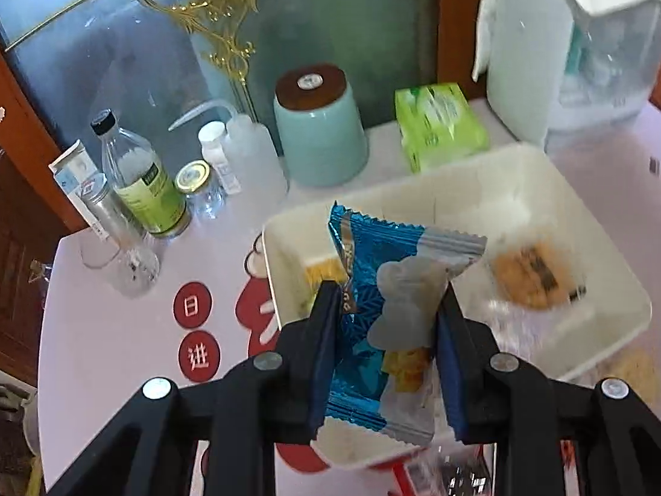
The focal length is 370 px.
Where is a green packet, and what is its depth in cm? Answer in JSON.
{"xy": [440, 128], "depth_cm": 44.8}
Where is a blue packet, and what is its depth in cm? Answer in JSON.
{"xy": [400, 268], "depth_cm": 10.4}
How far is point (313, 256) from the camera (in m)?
0.412
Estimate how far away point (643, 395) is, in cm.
25.4
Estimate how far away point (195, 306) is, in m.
0.390
